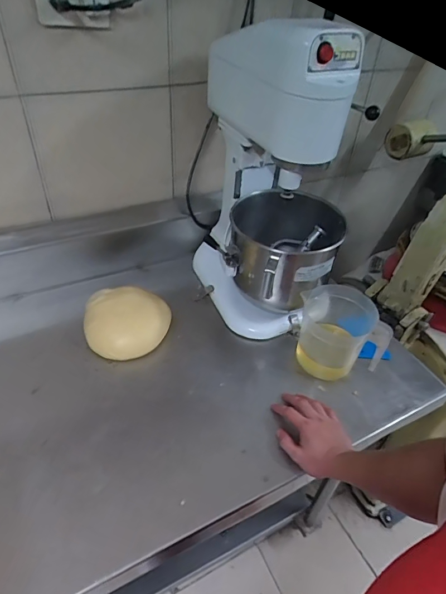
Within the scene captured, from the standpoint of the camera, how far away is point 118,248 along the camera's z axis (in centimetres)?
99.8

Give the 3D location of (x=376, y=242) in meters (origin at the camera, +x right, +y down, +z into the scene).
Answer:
(0.676, -0.240, 1.722)

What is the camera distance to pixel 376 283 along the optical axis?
1.023 m

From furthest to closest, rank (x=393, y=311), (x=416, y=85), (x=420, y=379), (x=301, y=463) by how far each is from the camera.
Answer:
(x=416, y=85) > (x=393, y=311) > (x=420, y=379) > (x=301, y=463)

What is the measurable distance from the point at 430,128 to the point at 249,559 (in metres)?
1.507

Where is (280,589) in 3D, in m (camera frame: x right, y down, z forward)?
(0.183, 0.927, 1.233)

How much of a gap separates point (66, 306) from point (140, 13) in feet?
2.221

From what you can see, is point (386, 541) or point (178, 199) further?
point (386, 541)

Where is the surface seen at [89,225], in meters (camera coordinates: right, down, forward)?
(-0.326, -0.174, 0.951)

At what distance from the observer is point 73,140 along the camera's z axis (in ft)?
2.926

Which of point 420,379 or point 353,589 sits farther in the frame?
point 353,589

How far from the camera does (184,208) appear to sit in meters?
1.051

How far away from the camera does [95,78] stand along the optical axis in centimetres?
81.4

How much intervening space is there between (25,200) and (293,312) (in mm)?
644

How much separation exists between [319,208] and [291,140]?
0.167 meters

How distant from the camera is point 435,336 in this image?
39.42 inches

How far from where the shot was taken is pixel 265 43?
1.692 ft

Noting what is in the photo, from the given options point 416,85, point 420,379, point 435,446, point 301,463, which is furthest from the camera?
point 416,85

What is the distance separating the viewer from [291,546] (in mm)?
1300

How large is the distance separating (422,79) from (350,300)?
0.772m

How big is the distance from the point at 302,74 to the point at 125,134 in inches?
19.72

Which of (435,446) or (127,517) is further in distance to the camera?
(127,517)

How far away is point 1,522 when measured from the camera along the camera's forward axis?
57.6 centimetres
